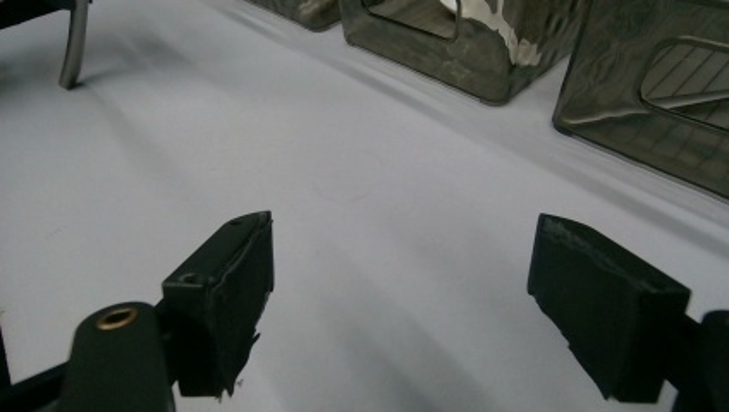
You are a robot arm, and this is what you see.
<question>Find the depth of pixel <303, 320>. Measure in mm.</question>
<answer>Approximately 153 millimeters.</answer>
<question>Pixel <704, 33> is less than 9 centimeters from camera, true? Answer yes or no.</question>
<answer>No.</answer>
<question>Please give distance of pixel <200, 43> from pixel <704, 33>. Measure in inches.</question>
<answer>Approximately 13.9 inches.</answer>
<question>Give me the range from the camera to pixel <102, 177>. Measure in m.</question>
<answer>That's 0.231 meters.</answer>
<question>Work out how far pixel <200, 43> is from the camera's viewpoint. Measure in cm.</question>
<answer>I'd say 34.1 centimeters.</answer>
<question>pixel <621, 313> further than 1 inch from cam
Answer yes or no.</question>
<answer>Yes.</answer>
